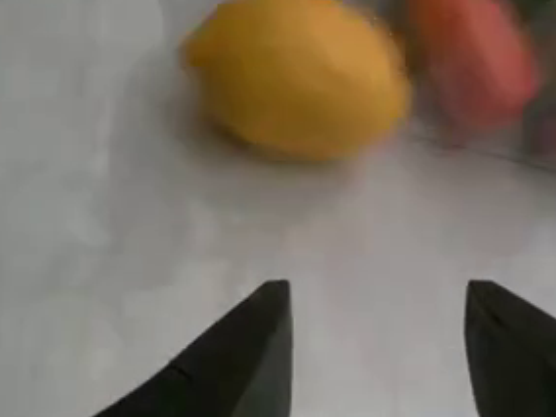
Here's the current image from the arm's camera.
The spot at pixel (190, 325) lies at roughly 187 millimeters from the camera.
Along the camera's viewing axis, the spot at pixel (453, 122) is 271 millimeters out.
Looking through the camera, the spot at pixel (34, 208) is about 193 millimeters away.
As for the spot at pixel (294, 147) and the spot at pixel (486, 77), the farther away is the spot at pixel (486, 77).
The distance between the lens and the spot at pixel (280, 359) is 90 millimeters.
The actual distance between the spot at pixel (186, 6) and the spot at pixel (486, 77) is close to 125 millimeters.
